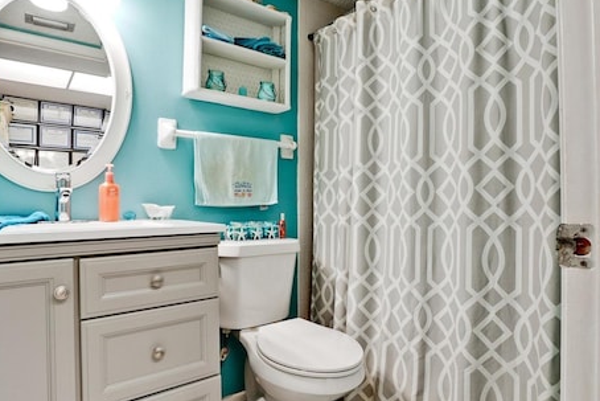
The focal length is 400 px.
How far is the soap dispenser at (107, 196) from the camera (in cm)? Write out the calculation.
Edge pixels: (109, 163), (109, 222)
True span ≈ 22.0 cm
Span in pixels = 222 − 163 = 59 px
Distance from the camera = focal length × true span ÷ span in pixels = 400 × 22.0 ÷ 59 = 149.2 cm
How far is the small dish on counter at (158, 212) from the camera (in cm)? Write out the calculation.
Edge pixels: (141, 205), (175, 208)
True span ≈ 14.3 cm
Span in pixels = √((175 − 141)² + (208 − 205)²) = 34 px
Distance from the camera = focal length × true span ÷ span in pixels = 400 × 14.3 ÷ 34 = 168.2 cm
